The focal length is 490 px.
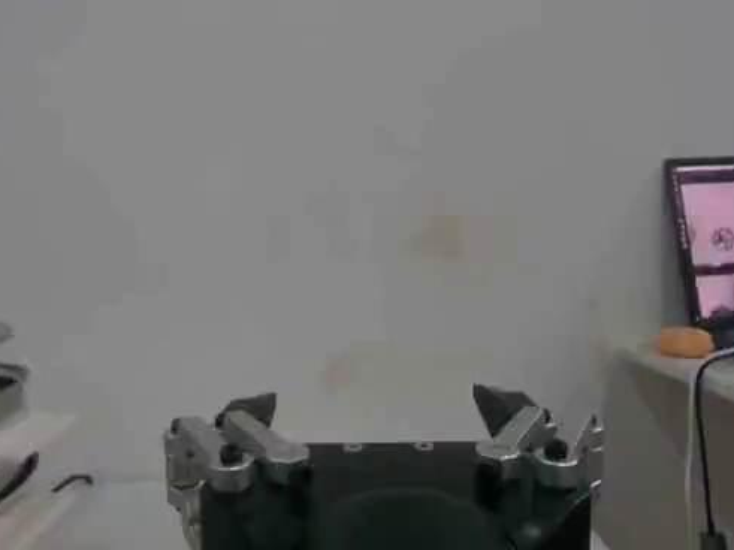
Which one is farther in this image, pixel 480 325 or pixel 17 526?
pixel 480 325

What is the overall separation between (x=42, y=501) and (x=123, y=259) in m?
0.388

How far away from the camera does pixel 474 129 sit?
0.705 metres

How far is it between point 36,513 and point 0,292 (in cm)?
45.8

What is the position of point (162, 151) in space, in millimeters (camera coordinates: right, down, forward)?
(-288, -173, 677)

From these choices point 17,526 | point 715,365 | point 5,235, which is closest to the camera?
point 17,526

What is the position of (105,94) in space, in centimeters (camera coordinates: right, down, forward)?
(-36.6, -25.2, 67.0)

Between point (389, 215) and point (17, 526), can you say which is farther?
point (389, 215)

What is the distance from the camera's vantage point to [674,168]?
719 millimetres

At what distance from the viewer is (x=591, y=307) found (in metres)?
0.719

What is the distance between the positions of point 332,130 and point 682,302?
0.571 meters

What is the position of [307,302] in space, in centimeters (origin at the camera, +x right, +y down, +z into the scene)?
(-8.5, 3.9, 69.3)

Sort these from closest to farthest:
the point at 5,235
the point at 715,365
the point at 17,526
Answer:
1. the point at 17,526
2. the point at 715,365
3. the point at 5,235

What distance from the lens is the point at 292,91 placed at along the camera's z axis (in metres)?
0.687

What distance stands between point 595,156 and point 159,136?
626 mm

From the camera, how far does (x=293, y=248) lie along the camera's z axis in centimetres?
69.0

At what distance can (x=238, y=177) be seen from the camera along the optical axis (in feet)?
2.243

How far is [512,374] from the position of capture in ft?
2.339

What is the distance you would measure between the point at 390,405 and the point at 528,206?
1.143 feet

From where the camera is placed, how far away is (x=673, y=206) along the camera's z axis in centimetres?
71.5

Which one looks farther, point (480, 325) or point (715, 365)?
point (480, 325)

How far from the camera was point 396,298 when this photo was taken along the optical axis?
2.299 ft

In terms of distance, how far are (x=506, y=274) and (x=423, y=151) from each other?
21.2 centimetres
